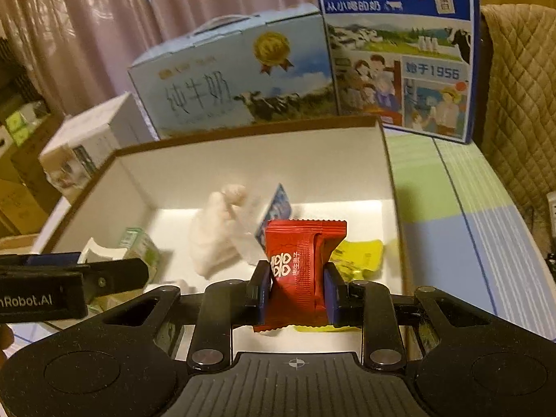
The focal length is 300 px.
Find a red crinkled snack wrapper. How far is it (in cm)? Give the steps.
Pixel: (297, 246)
Edge pixels: (295, 324), (307, 220)
Span in the image = sqrt((307 - 295)**2 + (324 - 220)**2) = 105 px
Actual span ~ 5.1 cm
Depth = focal length * actual span / span in the image = 300 * 5.1 / 105 = 14.6 cm
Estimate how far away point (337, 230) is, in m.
0.15
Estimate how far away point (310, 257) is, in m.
0.14
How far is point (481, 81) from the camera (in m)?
0.42
